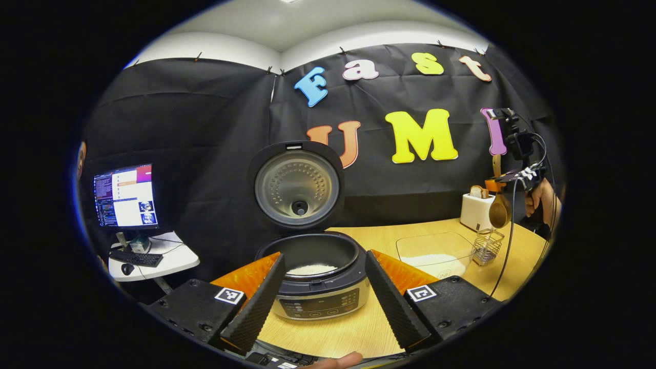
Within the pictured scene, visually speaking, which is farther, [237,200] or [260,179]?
[237,200]

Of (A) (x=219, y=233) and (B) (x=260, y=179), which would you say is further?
(A) (x=219, y=233)

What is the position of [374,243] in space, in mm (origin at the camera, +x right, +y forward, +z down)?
(184, 570, 254)

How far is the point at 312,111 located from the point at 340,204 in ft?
2.452

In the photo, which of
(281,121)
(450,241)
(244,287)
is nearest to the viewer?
(244,287)

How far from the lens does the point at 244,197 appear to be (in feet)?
2.808

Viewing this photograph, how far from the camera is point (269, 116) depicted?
0.971 metres

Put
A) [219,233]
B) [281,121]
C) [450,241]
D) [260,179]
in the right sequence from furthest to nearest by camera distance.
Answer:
[281,121] > [219,233] > [450,241] > [260,179]

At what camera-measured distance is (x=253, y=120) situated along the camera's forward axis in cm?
89.0

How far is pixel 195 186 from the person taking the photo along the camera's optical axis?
0.655 metres

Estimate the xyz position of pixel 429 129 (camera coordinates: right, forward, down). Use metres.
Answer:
(0.461, 0.589, -0.288)

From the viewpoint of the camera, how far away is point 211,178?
2.368 feet

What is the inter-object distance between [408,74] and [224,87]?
3.464 feet

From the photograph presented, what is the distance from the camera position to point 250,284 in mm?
80

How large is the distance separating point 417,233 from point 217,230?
3.279 feet

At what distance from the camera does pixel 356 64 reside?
705 millimetres

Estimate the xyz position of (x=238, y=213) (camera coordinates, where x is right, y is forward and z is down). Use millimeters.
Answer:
(-510, 823, 185)

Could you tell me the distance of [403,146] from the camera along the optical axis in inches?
26.08

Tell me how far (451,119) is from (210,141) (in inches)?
48.20

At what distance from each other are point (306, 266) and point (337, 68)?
3.738 feet

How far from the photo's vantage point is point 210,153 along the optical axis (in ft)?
2.322

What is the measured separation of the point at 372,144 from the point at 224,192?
0.831 m
